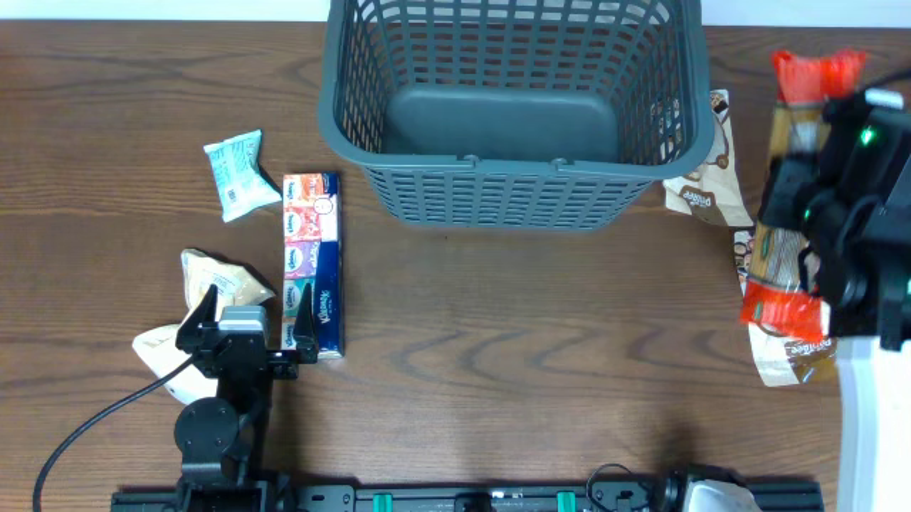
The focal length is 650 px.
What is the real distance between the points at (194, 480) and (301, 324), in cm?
19.1
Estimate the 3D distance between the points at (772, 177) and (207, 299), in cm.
58.3
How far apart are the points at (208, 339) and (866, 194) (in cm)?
60.7
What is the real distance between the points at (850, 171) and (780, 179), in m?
0.10
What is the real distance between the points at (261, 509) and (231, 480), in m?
0.05
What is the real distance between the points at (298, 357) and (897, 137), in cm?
59.4
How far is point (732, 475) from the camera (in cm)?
71.3
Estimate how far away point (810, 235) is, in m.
0.52
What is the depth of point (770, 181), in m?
0.57
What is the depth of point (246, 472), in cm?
65.8
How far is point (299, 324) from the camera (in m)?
0.71
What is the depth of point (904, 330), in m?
0.41
